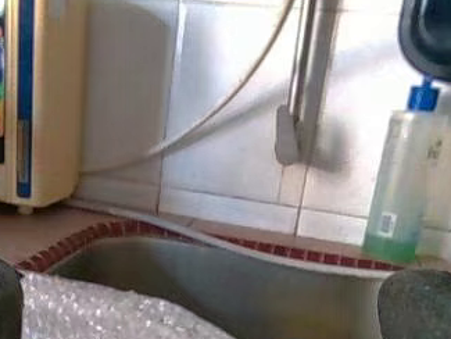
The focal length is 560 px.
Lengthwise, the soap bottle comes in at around 202 mm.
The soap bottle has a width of 50 mm.
